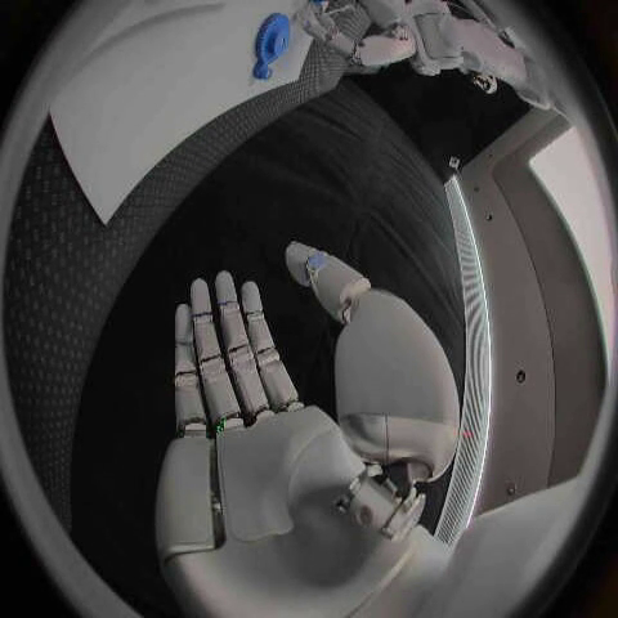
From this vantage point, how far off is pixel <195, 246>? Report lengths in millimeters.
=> 204 millimeters.
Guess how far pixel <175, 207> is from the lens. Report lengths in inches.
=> 7.6 inches.
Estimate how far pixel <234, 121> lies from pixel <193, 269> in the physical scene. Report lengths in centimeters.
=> 19.1 centimeters.
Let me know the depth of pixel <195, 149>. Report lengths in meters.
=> 0.159 meters.
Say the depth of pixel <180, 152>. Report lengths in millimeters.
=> 141 millimeters.
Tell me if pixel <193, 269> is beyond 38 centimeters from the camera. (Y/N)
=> N.
